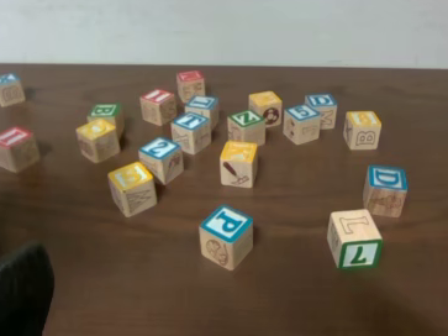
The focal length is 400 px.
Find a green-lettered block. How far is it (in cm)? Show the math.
Pixel: (354, 240)
Edge pixels: (352, 210), (357, 268)
Apparent span = sqrt((357 - 352)**2 + (268 - 210)**2) = 58 px
Real span ~ 4.2 cm
Distance = focal length * real span / apparent span = 400 * 4.2 / 58 = 29.0 cm
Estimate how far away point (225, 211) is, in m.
0.307
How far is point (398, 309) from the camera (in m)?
0.271
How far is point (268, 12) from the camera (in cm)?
58.6
